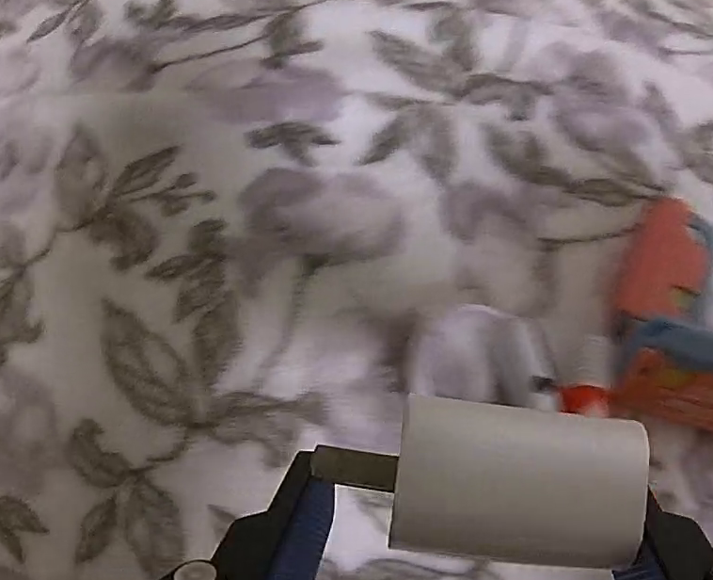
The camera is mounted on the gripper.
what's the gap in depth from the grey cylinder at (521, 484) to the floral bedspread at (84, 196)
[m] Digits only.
0.145
